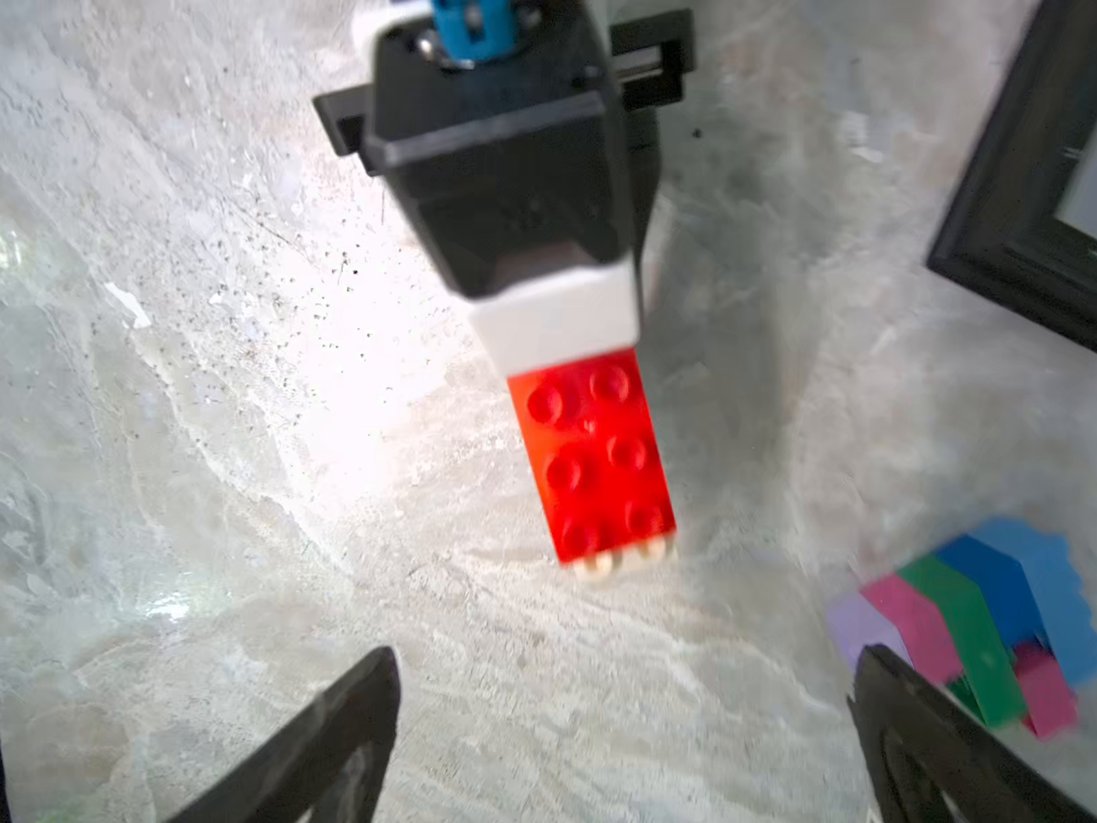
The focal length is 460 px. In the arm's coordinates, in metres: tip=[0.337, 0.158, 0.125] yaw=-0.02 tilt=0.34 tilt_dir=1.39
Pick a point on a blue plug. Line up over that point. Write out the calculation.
Blue plug: pixel (471, 29)
Spot straight below the gripper: (612, 562)
Offset right in the image ~ -0.024 m
Offset up in the image ~ 0.104 m
Image right, in the arm's axes = (cos(yaw), sin(yaw)) = (cos(-0.02), sin(-0.02)) = (1.000, -0.020)
Image up, in the arm's axes = (-sin(yaw), cos(yaw)) = (0.020, 1.000)
Move = offset right * image right + offset up * image up = -0.024 * (1.000, -0.020) + 0.104 * (0.020, 1.000) = (-0.022, 0.104) m
Goal = tip + move = (0.337, 0.158) + (-0.022, 0.104) = (0.315, 0.262) m
Length of the move = sqrt((-0.022)**2 + 0.104**2) = 0.106 m
Lined up already (within 0.02 m)? 0.106 >= 0.02, so no
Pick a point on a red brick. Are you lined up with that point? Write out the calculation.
Red brick: pixel (600, 464)
Spot straight below the gripper: (612, 562)
Offset right in the image ~ -0.004 m
Offset up in the image ~ 0.029 m
Image right, in the arm's axes = (cos(yaw), sin(yaw)) = (cos(-0.02), sin(-0.02)) = (1.000, -0.020)
Image up, in the arm's axes = (-sin(yaw), cos(yaw)) = (0.020, 1.000)
Move = offset right * image right + offset up * image up = -0.004 * (1.000, -0.020) + 0.029 * (0.020, 1.000) = (-0.003, 0.029) m
Goal = tip + move = (0.337, 0.158) + (-0.003, 0.029) = (0.334, 0.187) m
Length of the move = sqrt((-0.003)**2 + 0.029**2) = 0.029 m
Lined up (within 0.02 m)? 0.029 >= 0.02, so no
